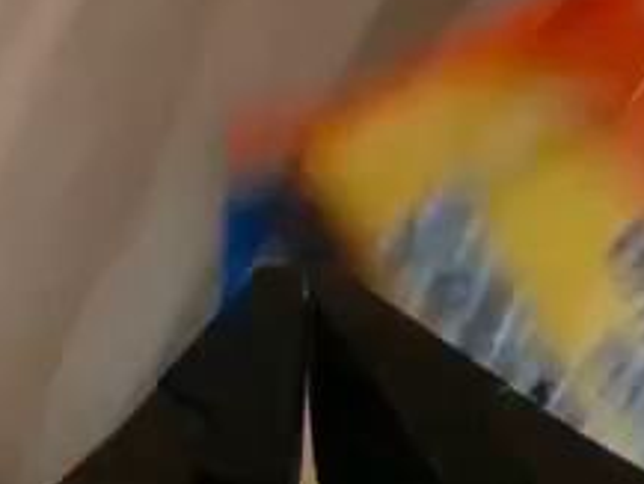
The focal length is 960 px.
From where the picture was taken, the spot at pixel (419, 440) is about 6.9 cm away.
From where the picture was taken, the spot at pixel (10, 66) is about 17.6 cm away.
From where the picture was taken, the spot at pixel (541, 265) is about 14.4 cm away.
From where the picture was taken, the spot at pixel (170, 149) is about 19.6 cm away.
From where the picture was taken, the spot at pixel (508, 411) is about 7.4 cm away.
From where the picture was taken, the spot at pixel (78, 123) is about 18.6 cm away.
